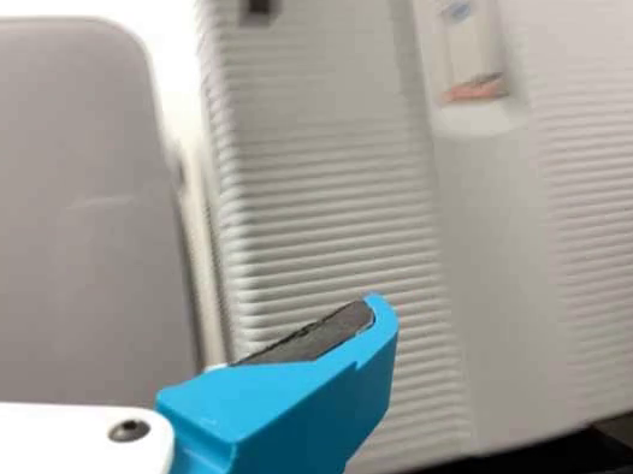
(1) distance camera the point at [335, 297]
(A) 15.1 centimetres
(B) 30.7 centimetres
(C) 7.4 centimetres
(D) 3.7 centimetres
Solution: B
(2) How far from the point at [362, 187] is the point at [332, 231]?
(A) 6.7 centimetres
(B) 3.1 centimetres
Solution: B
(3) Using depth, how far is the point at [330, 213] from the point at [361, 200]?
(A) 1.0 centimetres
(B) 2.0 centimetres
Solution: B
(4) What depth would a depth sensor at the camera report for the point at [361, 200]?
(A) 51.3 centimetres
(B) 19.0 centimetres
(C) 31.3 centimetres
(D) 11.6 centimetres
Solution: C
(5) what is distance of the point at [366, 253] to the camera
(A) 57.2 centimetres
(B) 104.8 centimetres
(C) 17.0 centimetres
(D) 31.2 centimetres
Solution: D
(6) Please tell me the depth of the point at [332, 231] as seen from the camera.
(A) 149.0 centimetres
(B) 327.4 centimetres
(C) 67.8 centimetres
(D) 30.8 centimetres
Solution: D
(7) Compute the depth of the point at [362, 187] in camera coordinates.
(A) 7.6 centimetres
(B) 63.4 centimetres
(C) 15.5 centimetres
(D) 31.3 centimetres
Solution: D
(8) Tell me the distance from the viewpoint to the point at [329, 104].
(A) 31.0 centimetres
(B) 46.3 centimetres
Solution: A
